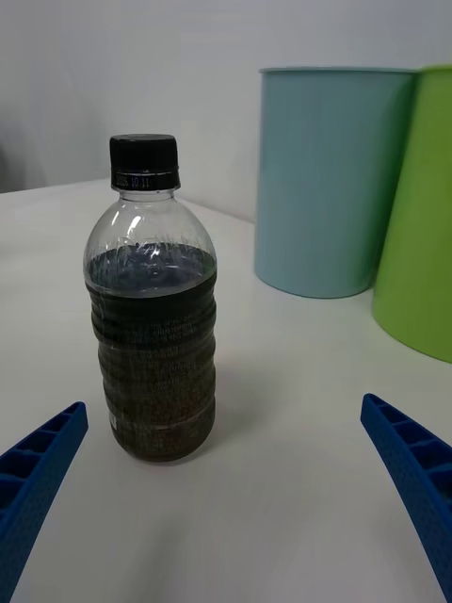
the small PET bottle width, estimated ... 0.062 m.
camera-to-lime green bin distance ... 0.299 m.
